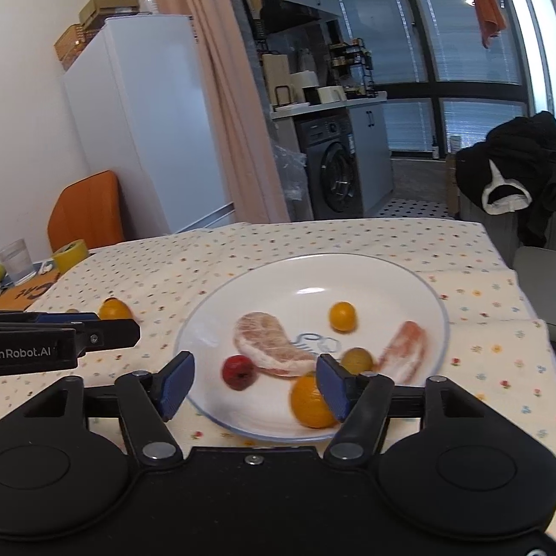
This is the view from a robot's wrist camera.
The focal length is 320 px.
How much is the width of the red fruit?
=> 0.025 meters
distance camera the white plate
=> 0.306 meters
